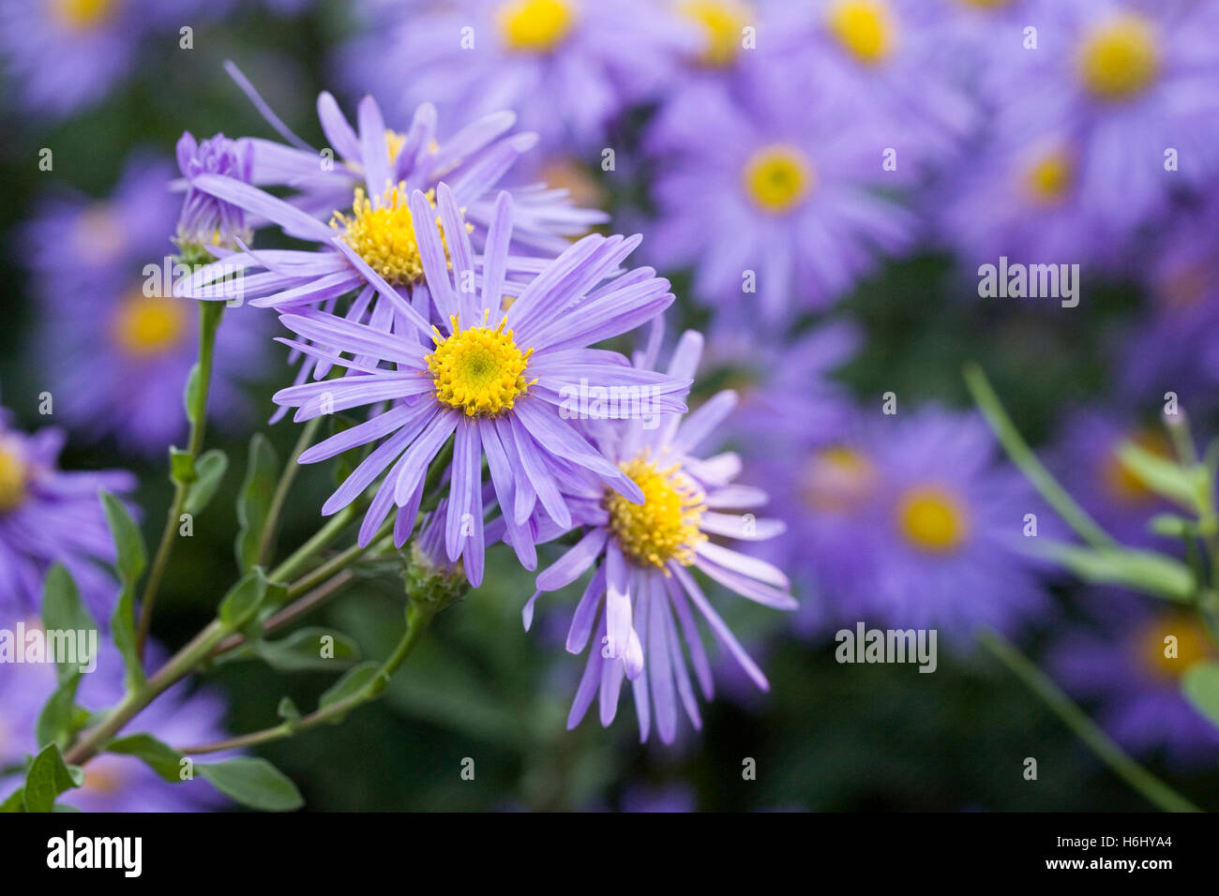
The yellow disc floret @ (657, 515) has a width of thirteen millimetres.
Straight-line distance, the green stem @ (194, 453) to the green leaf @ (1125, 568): one hundred thirty millimetres.
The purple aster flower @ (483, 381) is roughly forty-three millimetres across.
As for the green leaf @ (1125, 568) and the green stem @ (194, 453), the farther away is the green leaf.
